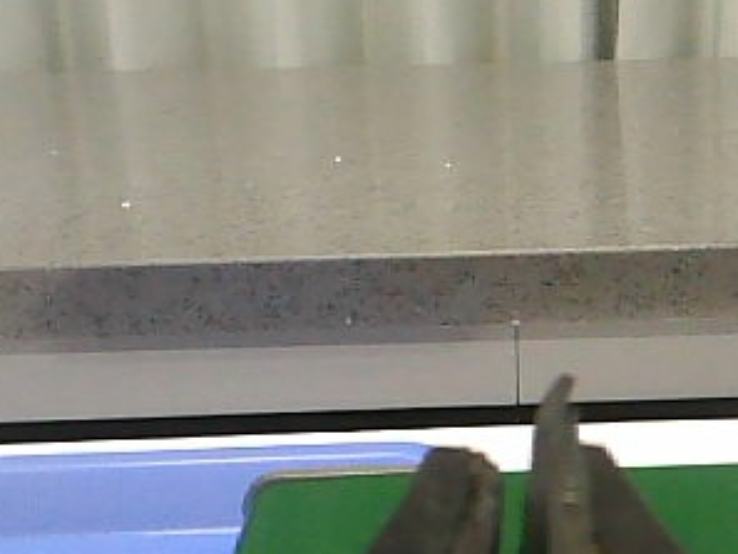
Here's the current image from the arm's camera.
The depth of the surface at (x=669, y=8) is 45 inches.
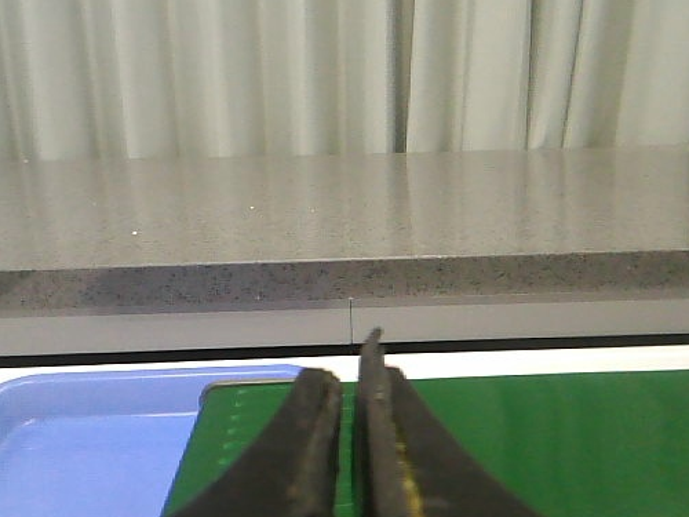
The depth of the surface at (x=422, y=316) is 25 inches.
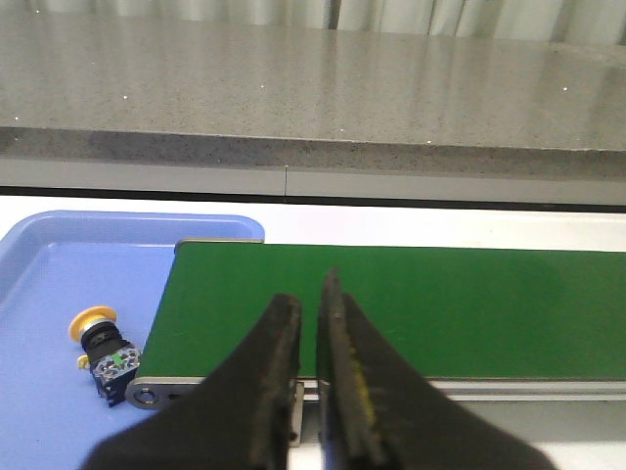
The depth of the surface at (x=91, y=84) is 28 inches.
